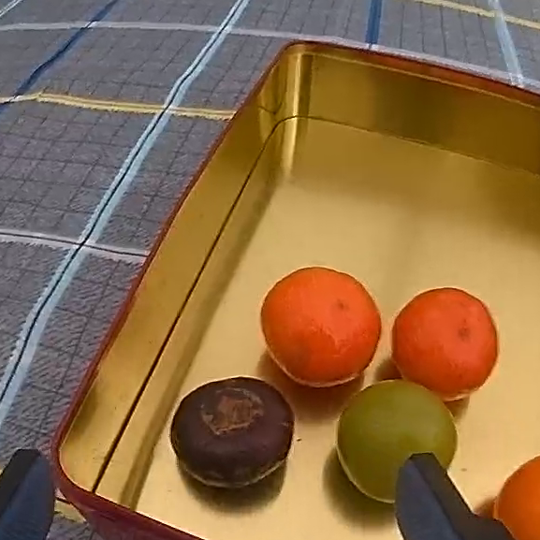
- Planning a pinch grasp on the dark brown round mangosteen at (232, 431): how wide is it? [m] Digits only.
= 0.04
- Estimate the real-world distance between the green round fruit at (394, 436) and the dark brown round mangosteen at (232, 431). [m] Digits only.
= 0.05
